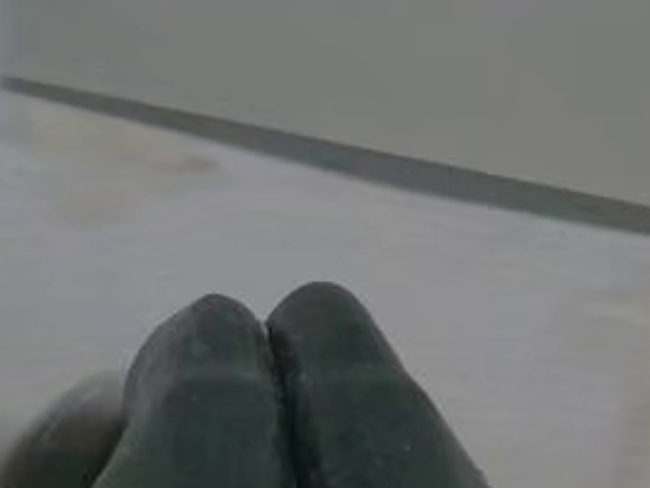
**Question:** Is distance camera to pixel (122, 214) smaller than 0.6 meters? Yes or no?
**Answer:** yes

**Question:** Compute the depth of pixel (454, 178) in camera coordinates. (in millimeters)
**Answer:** approx. 338 millimeters

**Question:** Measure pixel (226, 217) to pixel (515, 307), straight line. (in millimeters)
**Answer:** approx. 105 millimeters

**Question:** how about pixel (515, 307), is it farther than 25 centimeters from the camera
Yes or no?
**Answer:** yes

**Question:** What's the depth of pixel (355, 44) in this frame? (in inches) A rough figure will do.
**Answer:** approx. 13 inches

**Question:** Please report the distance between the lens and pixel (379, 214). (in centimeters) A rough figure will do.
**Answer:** approx. 35 centimeters

